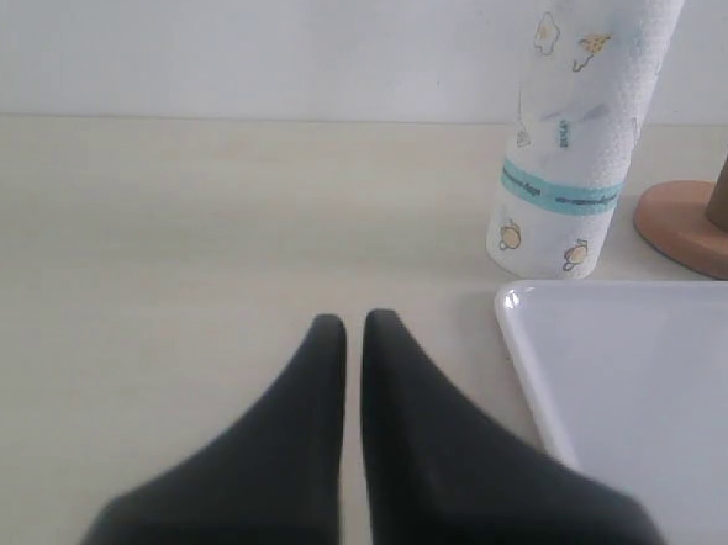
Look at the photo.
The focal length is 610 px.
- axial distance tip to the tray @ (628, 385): 19.5 cm
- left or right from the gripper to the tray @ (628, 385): Right
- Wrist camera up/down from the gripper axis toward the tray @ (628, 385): Down
